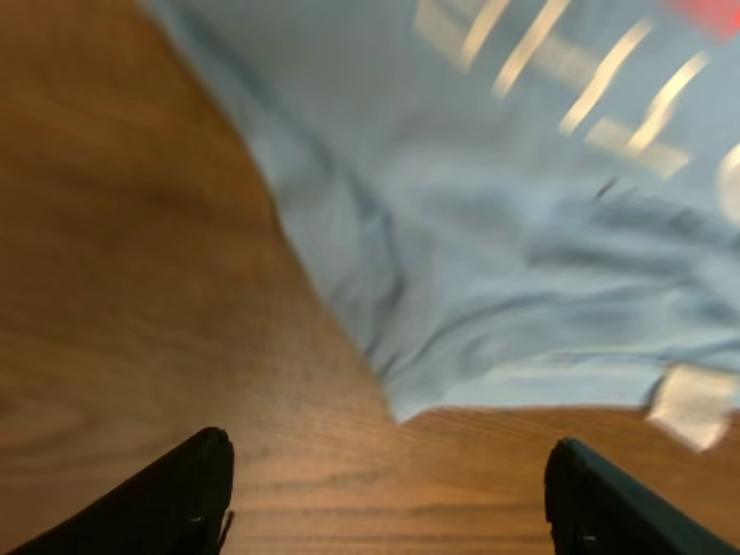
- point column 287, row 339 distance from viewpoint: 18.0 centimetres
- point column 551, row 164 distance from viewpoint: 16.5 centimetres
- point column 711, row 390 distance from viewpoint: 20.5 centimetres
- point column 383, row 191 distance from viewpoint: 16.4 centimetres
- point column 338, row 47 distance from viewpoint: 14.8 centimetres
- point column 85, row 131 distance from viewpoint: 15.1 centimetres
